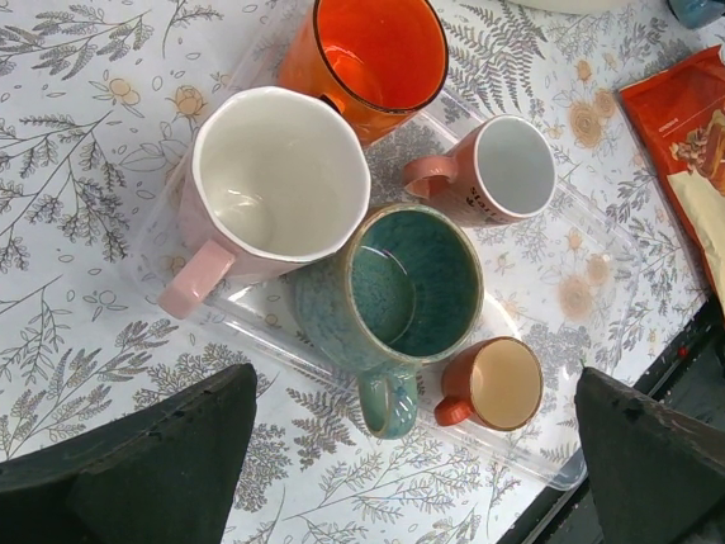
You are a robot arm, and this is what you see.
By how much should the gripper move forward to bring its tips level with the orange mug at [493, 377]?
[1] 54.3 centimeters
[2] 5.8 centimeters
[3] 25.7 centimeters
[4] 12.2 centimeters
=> 4
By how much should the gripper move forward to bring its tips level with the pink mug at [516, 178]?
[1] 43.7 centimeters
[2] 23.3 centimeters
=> 2
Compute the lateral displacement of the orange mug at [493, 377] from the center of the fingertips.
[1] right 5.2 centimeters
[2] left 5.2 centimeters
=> 1
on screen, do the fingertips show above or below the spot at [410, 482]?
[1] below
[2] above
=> 2
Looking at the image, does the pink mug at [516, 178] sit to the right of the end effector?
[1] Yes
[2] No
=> 1
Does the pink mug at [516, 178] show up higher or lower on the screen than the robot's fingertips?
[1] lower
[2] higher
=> 2
